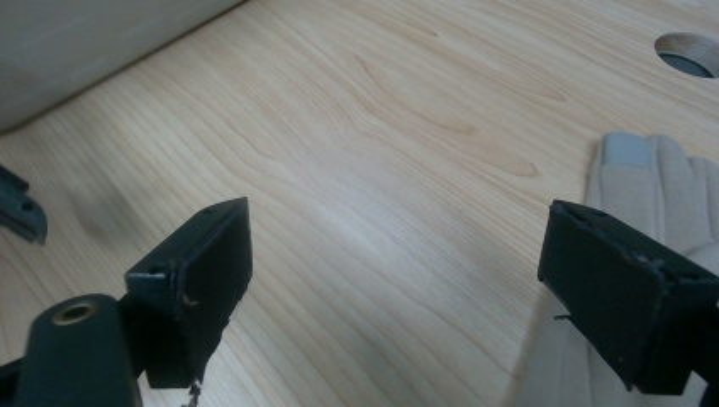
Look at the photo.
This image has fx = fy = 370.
Seen from the camera, which is farther off, point (x=21, y=341) or point (x=519, y=170)?
Answer: Point (x=519, y=170)
Estimate the true distance between point (x=339, y=178) and point (x=551, y=321).
Answer: 12 centimeters
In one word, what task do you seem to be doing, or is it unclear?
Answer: Unclear
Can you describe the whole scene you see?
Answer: I see a light wood-grain surface with a pale grey glove lying on the right, partly hidden behind one of my dark fingers. There is a round hole in the surface at the upper right, and a plain greyish object fills the upper left corner. Part of a small dark object shows at the left edge.
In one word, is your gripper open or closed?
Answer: Open
Depth estimate for point (x=339, y=178), please.
Answer: 20 centimeters
I'd like the distance from the camera to the glove at (x=648, y=173).
Answer: 18 centimeters
